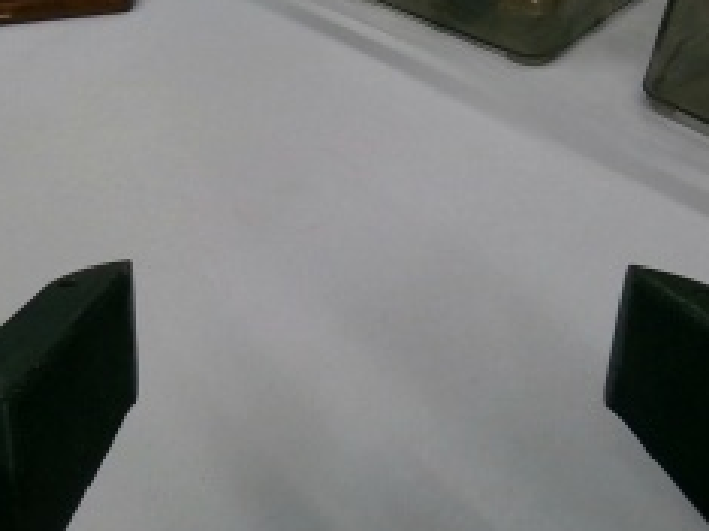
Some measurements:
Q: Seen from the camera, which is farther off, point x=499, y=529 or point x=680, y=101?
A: point x=680, y=101
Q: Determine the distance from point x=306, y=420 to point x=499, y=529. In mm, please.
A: 46 mm
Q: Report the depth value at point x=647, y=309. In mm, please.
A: 92 mm
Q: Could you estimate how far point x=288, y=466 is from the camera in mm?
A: 143 mm
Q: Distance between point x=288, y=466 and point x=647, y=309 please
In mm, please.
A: 83 mm
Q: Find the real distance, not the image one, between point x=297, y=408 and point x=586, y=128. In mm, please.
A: 127 mm
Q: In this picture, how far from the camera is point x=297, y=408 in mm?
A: 152 mm
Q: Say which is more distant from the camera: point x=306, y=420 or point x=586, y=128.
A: point x=586, y=128
